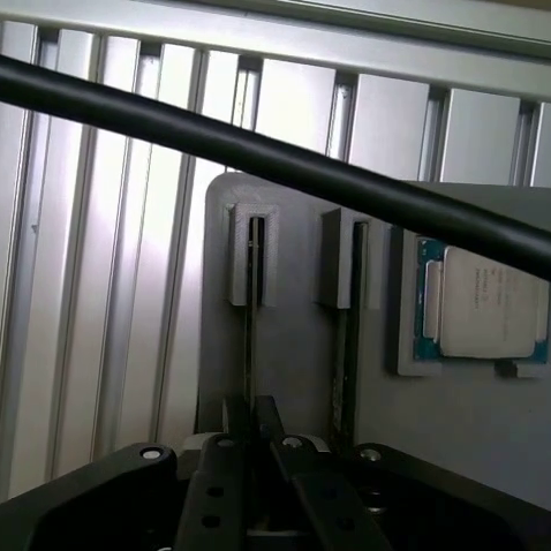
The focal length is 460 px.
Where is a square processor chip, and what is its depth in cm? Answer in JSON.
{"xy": [482, 310], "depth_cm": 16.4}
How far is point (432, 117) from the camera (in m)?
0.187
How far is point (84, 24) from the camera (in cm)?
17.6
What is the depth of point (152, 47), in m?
0.180
